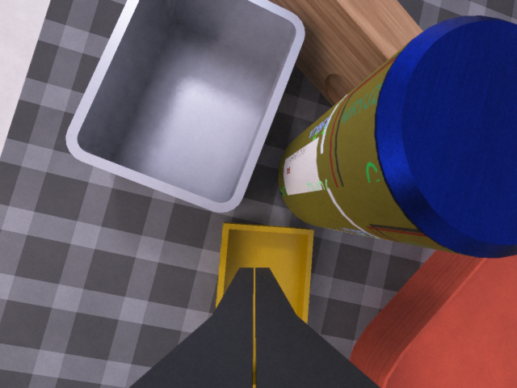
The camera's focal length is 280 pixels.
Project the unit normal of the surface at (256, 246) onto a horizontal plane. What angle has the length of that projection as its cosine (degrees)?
90°.
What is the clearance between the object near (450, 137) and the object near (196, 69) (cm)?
1.8 centimetres.
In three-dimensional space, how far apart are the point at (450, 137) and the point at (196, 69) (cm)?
15.3 centimetres.
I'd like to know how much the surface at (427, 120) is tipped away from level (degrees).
0°.
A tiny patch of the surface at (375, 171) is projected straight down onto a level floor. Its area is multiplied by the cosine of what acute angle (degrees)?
90°.
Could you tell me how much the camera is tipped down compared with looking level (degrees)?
81°.
